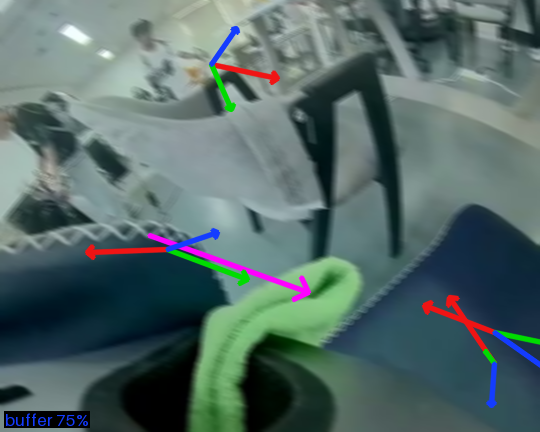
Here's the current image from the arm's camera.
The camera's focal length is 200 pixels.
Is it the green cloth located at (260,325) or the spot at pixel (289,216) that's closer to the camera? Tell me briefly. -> I'd say the green cloth located at (260,325).
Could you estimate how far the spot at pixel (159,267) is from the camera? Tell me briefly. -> Approximately 0.076 meters.
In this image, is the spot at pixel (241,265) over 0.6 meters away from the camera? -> yes
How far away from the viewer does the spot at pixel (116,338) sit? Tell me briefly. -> I'd estimate 0.059 meters.
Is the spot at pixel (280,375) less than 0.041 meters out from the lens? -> no
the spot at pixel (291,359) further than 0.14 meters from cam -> no
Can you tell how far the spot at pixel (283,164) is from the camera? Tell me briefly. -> It's about 0.232 meters away.
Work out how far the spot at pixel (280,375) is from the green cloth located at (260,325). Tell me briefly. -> 0.024 meters
